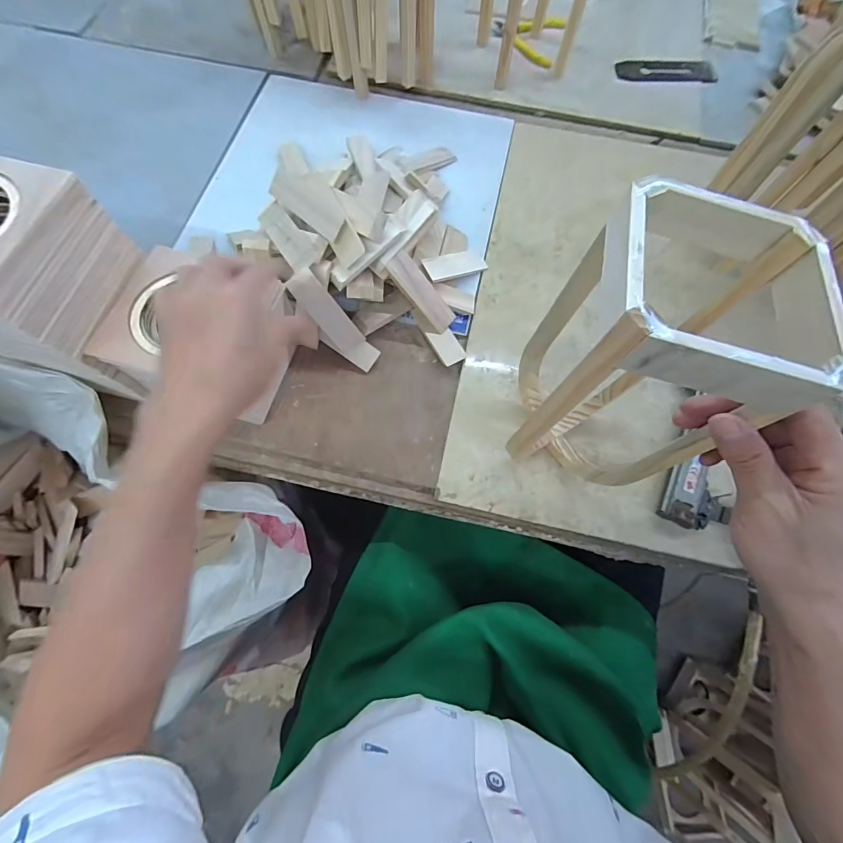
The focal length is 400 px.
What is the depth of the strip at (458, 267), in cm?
49.7
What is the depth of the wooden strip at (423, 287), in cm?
45.5
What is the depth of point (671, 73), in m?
0.650
